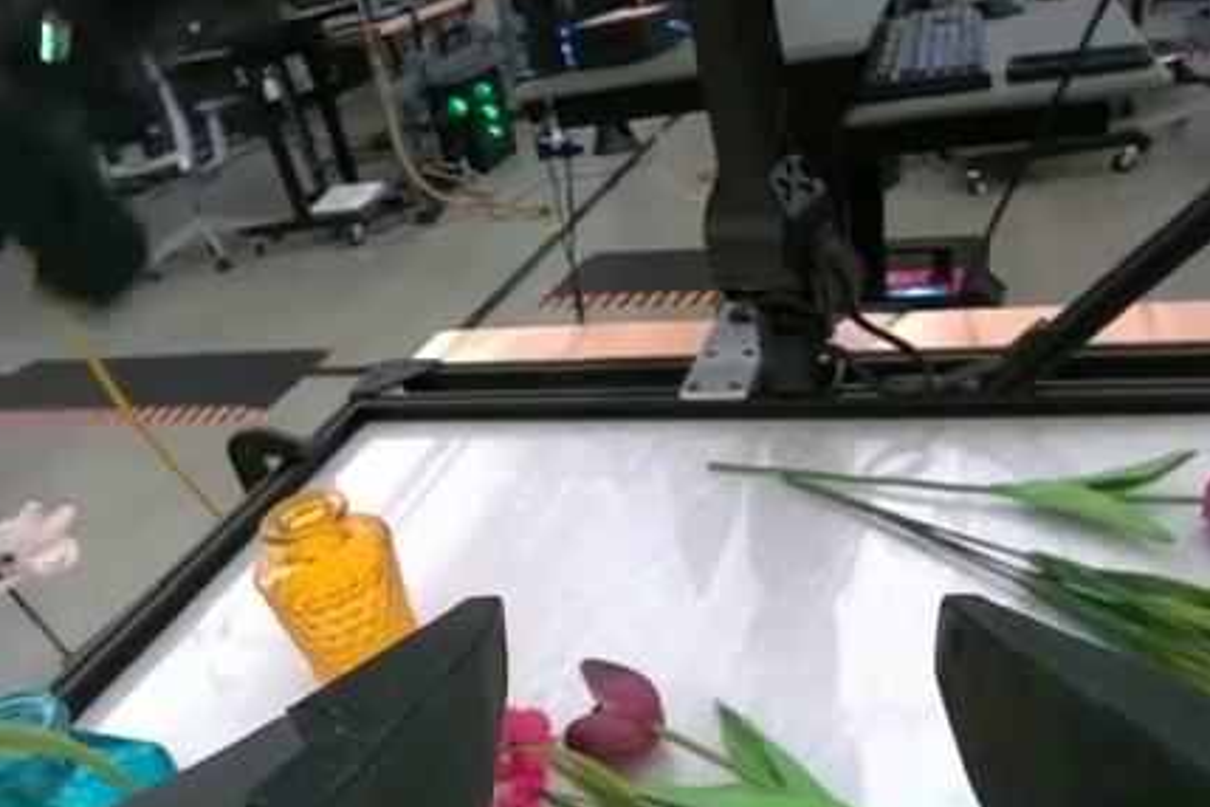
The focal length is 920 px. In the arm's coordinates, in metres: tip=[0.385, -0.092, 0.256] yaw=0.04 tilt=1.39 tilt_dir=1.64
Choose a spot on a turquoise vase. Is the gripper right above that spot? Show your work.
Turquoise vase: pixel (23, 794)
Going straight down, the gripper lands: below the image
Error right in the image ≈ -0.258 m
Error up in the image ≈ 0.143 m
Image right, in the arm's axes = (cos(yaw), sin(yaw)) = (cos(0.04), sin(0.04)) = (0.999, 0.040)
Image up, in the arm's axes = (-sin(yaw), cos(yaw)) = (-0.040, 0.999)
Move = error right * image right + error up * image up = -0.258 * (0.999, 0.040) + 0.143 * (-0.040, 0.999) = (-0.263, 0.133) m
Target = tip + move = (0.385, -0.092) + (-0.263, 0.133) = (0.122, 0.041) m
Length of the move = sqrt((-0.263)^2 + 0.133^2) = 0.295 m
Lined up (within 0.02 m)? 0.295 >= 0.02, so no
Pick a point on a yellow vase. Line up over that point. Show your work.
Yellow vase: pixel (331, 579)
Going straight down, the gripper lands: below the image
Error right in the image ≈ -0.201 m
Error up in the image ≈ 0.306 m
Image right, in the arm's axes = (cos(yaw), sin(yaw)) = (cos(0.04), sin(0.04)) = (0.999, 0.040)
Image up, in the arm's axes = (-sin(yaw), cos(yaw)) = (-0.040, 0.999)
Move = error right * image right + error up * image up = -0.201 * (0.999, 0.040) + 0.306 * (-0.040, 0.999) = (-0.213, 0.298) m
Target = tip + move = (0.385, -0.092) + (-0.213, 0.298) = (0.172, 0.206) m
Length of the move = sqrt((-0.213)^2 + 0.298^2) = 0.366 m
Lined up already (within 0.02 m)? 0.366 >= 0.02, so no
